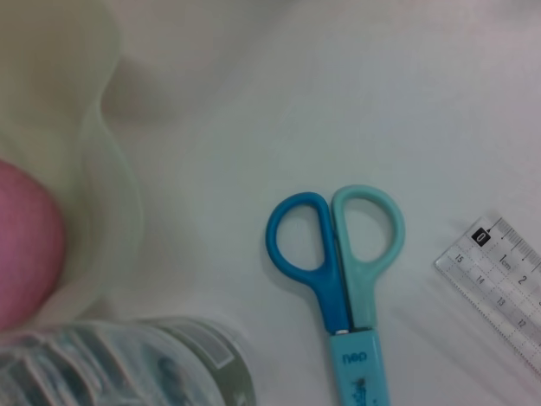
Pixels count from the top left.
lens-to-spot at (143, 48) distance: 0.237 m.
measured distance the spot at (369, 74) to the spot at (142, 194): 0.109 m.
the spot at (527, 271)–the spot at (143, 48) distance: 0.181 m.
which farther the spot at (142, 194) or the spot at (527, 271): The spot at (142, 194).
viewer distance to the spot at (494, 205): 0.212 m.
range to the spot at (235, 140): 0.225 m.
